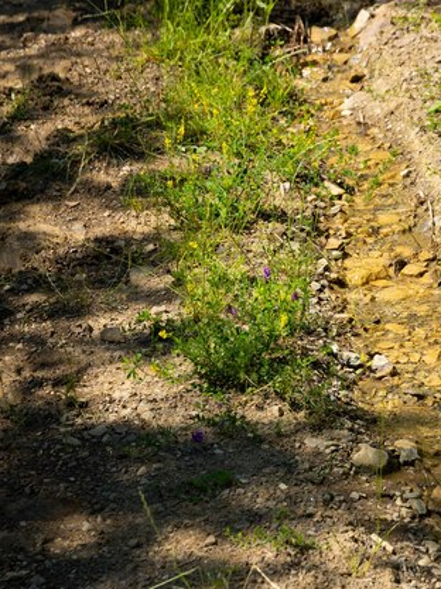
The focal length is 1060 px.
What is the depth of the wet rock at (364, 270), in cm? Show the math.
Endpoints: (344, 272), (389, 271)
True size ≈ 22.9 cm
Size in pixels = √((389 - 344)² + (272 - 271)²) = 45 px
Depth = focal length · true size / size in pixels = 1060 · 22.9 / 45 = 539.4 cm
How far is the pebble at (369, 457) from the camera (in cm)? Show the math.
Endpoints: (353, 452), (388, 464)
True size ≈ 13.7 cm
Size in pixels = √((388 - 353)² + (464 - 452)²) = 37 px
Depth = focal length · true size / size in pixels = 1060 · 13.7 / 37 = 392.5 cm
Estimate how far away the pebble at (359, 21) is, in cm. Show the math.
Endpoints: (368, 9), (350, 36)
True size ≈ 23.6 cm
Size in pixels = √((368 - 350)² + (36 - 9)²) = 32 px
Depth = focal length · true size / size in pixels = 1060 · 23.6 / 32 = 781.8 cm
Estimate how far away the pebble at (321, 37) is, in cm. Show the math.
Endpoints: (308, 34), (337, 35)
True size ≈ 20.9 cm
Size in pixels = √((337 - 308)² + (35 - 34)²) = 29 px
Depth = focal length · true size / size in pixels = 1060 · 20.9 / 29 = 763.9 cm
